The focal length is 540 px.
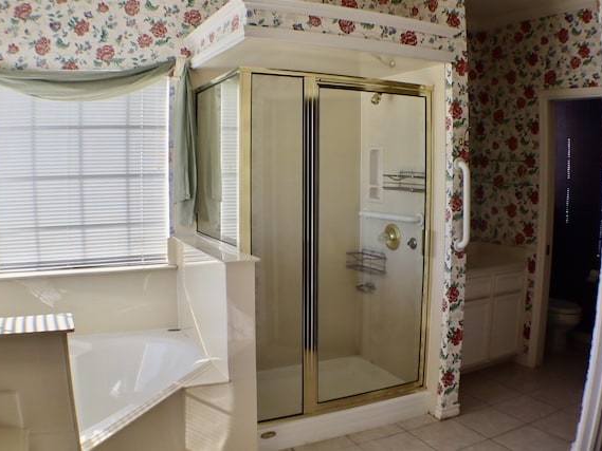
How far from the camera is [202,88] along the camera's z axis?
308 centimetres

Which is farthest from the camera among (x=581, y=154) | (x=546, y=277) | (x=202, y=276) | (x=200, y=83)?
(x=581, y=154)

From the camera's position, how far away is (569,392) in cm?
356

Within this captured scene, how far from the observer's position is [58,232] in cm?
303

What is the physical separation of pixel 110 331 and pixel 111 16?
1.80 metres

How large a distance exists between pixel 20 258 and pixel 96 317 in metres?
0.53

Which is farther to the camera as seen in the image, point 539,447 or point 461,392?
point 461,392

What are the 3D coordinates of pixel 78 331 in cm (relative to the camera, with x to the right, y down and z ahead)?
(-128, 61, 307)

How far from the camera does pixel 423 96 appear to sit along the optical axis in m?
3.12

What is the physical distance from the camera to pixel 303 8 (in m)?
2.50

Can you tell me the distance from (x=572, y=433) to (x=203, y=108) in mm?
2763

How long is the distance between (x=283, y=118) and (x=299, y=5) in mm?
553

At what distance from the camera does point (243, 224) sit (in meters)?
2.74

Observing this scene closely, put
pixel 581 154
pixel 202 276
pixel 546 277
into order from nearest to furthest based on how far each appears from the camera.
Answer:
pixel 202 276
pixel 546 277
pixel 581 154

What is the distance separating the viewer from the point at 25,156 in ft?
9.62

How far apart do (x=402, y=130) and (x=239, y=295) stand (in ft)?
4.71

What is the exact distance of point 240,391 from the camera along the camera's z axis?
96.4 inches

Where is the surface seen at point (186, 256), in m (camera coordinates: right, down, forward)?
(-0.63, 0.17, 2.93)

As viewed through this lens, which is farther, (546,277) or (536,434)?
(546,277)

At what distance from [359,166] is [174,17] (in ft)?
4.52

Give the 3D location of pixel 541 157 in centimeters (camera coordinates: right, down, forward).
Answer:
(175, -49, 394)

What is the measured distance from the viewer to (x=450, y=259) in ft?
10.1

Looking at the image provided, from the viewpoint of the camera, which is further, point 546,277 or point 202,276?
point 546,277
